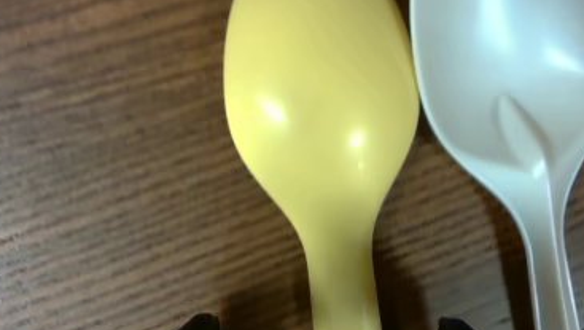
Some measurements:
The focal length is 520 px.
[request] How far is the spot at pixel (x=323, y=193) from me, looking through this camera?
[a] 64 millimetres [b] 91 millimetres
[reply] b
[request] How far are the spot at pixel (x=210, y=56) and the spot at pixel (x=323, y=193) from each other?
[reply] 34 millimetres.
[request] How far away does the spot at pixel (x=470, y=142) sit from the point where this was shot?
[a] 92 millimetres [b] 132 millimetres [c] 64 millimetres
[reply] a
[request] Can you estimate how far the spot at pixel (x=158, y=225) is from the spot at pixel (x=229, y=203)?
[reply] 14 millimetres.
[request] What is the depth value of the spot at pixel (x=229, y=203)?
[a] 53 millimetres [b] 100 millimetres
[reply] b
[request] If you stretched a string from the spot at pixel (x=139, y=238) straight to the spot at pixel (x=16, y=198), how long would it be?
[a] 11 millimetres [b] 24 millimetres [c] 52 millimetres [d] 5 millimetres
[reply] b
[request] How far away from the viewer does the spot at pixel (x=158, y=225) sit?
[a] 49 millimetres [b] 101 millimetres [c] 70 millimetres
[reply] b
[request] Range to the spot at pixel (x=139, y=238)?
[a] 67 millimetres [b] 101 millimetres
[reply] b
